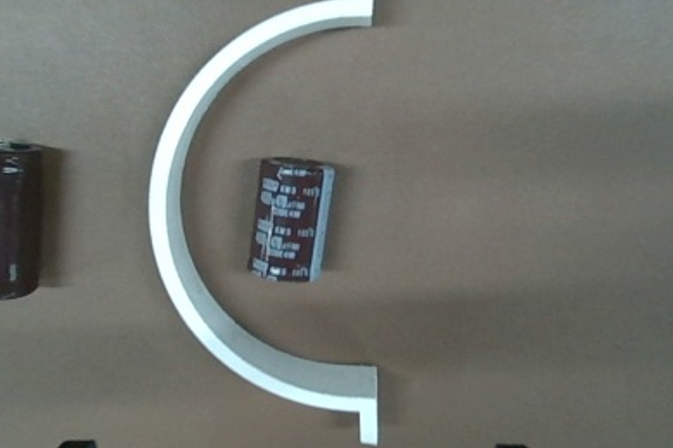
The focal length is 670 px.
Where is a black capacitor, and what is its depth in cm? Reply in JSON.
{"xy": [289, 222], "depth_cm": 26.1}
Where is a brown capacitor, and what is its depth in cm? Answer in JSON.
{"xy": [0, 222], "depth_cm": 26.5}
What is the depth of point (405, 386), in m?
0.306
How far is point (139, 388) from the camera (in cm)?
30.7
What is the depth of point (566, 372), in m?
0.304
